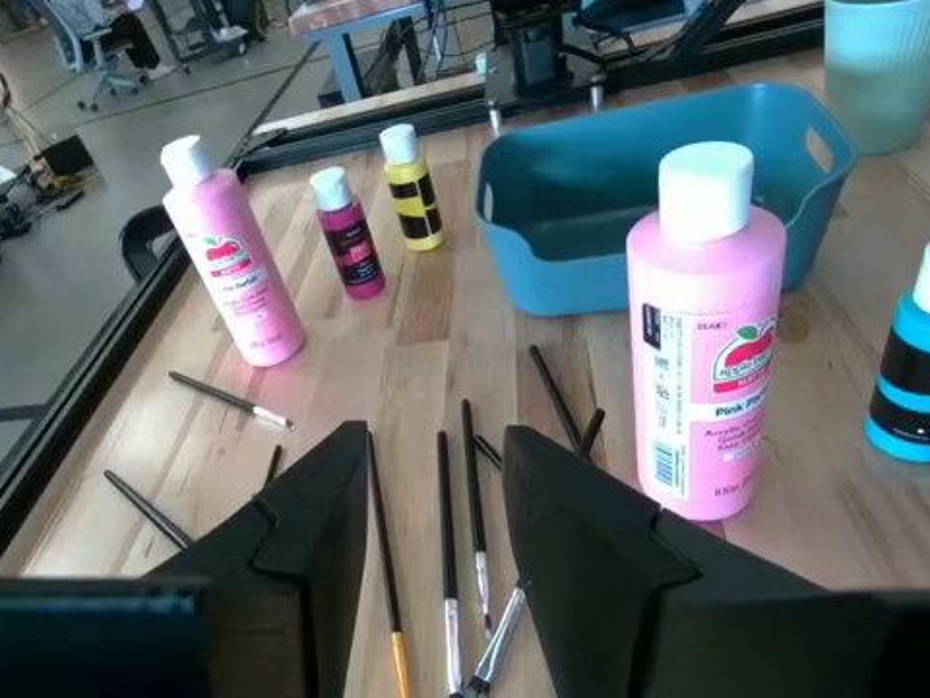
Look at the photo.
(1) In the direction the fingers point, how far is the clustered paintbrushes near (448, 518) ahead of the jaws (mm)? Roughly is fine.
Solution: 171 mm from the fingertips.
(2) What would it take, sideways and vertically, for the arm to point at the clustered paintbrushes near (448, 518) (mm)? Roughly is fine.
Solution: Translate 23 mm right and 129 mm down.
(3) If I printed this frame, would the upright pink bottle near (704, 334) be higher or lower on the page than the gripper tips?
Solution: In the frame, the upright pink bottle near (704, 334) appears higher than the gripper tips.
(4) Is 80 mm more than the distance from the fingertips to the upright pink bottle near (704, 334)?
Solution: No.
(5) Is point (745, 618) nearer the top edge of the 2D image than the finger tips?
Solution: No.
